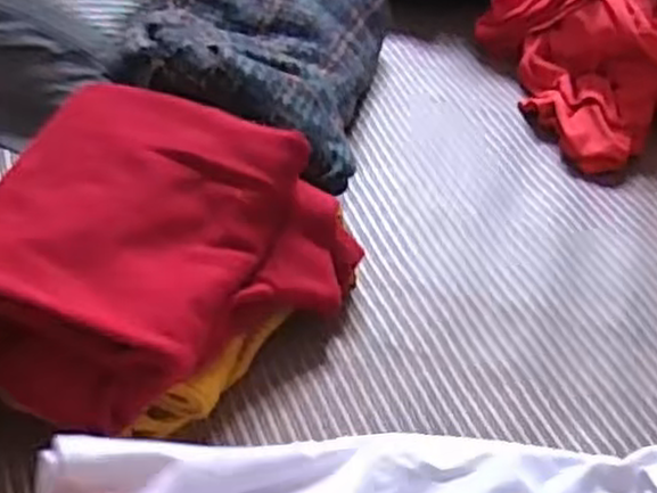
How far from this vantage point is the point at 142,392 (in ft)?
1.740

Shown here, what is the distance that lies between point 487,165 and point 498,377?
240 mm

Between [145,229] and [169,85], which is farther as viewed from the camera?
[169,85]

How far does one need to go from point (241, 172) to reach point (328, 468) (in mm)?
204

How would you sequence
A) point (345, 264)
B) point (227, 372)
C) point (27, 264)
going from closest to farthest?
1. point (27, 264)
2. point (227, 372)
3. point (345, 264)

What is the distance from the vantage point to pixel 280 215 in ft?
2.000

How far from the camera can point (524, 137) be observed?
31.87 inches

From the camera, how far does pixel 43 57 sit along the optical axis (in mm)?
784

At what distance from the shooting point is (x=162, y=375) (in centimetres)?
52.1

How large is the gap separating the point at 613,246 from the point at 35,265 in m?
0.448

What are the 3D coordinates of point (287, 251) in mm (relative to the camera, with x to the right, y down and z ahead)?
(-28, 3, 606)

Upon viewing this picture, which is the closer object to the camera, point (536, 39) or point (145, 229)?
point (145, 229)

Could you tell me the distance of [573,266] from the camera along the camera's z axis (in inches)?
27.24

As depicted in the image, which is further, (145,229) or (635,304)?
(635,304)

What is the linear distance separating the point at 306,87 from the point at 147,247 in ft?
0.690

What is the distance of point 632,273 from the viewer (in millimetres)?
686

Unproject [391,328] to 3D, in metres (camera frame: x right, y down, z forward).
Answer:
(0.047, 0.061, 0.643)

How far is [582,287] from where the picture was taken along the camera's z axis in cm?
67.7

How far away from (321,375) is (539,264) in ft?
0.679

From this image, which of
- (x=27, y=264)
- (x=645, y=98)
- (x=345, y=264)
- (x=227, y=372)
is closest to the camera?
(x=27, y=264)

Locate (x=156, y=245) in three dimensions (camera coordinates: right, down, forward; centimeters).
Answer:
(-10.5, -0.1, 54.5)

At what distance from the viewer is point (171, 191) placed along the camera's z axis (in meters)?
0.565

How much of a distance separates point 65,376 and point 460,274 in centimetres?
30.6
